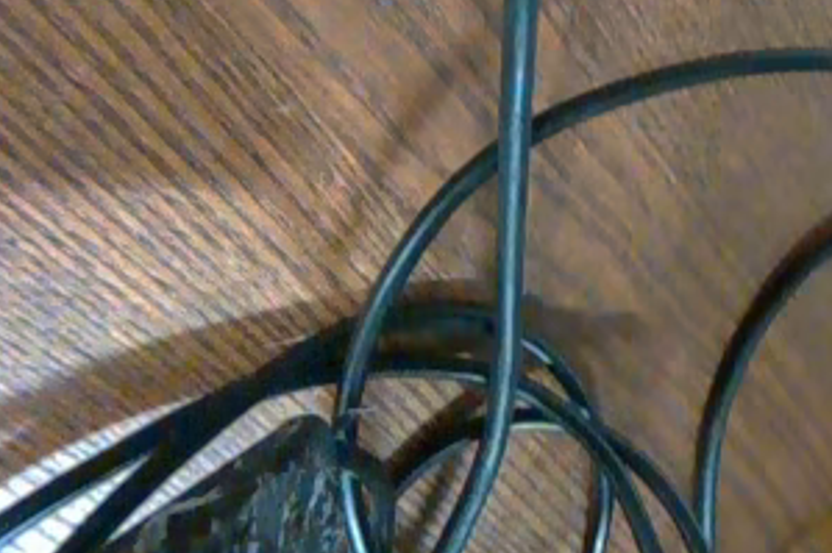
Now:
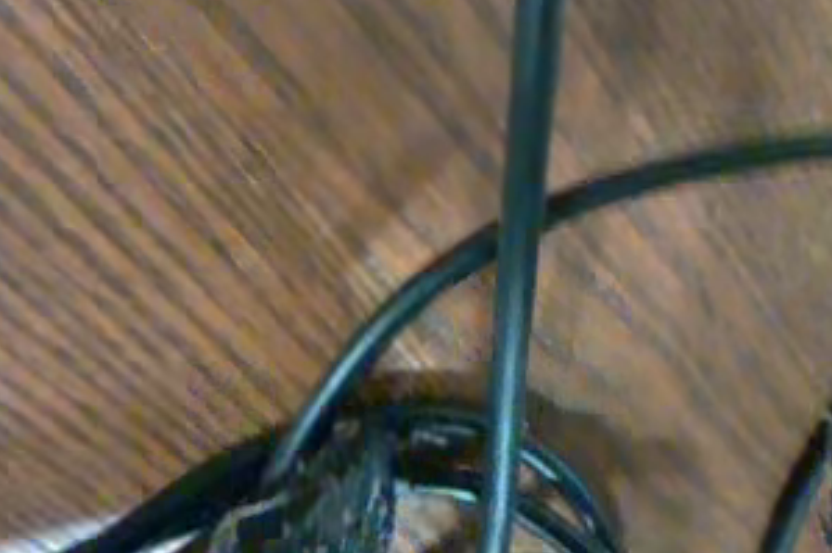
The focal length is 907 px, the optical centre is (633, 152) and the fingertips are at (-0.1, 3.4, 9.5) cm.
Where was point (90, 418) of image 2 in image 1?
[170, 293]
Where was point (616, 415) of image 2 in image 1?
[576, 299]
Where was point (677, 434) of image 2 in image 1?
[624, 313]
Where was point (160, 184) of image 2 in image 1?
[214, 112]
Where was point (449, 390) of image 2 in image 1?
[458, 294]
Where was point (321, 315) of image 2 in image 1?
[338, 213]
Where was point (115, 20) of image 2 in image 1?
out of view
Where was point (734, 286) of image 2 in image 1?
[666, 191]
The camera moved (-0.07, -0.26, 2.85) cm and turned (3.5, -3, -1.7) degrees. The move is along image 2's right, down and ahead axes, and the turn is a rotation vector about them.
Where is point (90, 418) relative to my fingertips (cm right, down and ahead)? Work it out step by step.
Match in image 1: (170, 293)
Lens distortion: small
Without the rotation = (170, 293) rotated by (-3.5, 3, 1.7) degrees = (219, 333)
Shift in x = 219 − 90 = 129 px
Pixels from centre = 219 − 633 = -414 px
Depth = (focal length × move right − pixels from centre × move ahead) / shift = (907 × (-0.07) − (-414) × 2.85) / 129 = (-63.49 − (-1179.9)) / 129 = 1116.41 / 129 = 8.7 cm
Right of the camera = (x − centre x) × depth / focal length = (90 − 633) × 8.7 / 907 = -5.2 cm
Down from the camera = (y − centre y) × depth / focal length = (418 − 152) × 8.7 / 907 = 2.6 cm
Offset = (right, down, depth) − fingertips = (-5.2, 2.6, 8.7) − (-0.1, 3.4, 9.5) = (-5.1, -0.8, -0.8) cm
Is that point where the fingertips would close? no
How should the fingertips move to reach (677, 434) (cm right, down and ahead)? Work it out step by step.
Match in image 1: (624, 313)
Lens distortion: small
Without the rotation = (624, 313) rotated by (-3.5, 3, 1.7) degrees = (666, 371)
Shift in y = 371 − 434 = -63 px
Pixels from centre = 371 − 152 = 219 px
Depth = (focal length × move down − pixels from centre × move ahead) / shift = (907 × (-0.26) − 219 × 2.85) / (-63) = (-235.82 − 624.15) / (-63) = -859.97 / (-63) = 13.7 cm
Right of the camera = (x − centre x) × depth / focal length = (677 − 633) × 13.7 / 907 = 0.7 cm
Down from the camera = (y − centre y) × depth / focal length = (434 − 152) × 13.7 / 907 = 4.3 cm
Offset = (right, down, depth) − fingertips = (0.7, 4.3, 13.7) − (-0.1, 3.4, 9.5) = (0.8, 0.9, 4.2) cm
Is that point where the fingertips would close? no
